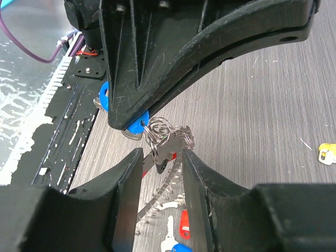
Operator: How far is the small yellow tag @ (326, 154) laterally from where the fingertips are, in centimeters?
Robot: right: 26.4
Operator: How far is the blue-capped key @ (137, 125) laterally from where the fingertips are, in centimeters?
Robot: left: 1.6
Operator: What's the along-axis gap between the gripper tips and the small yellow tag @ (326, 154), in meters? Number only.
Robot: 0.097
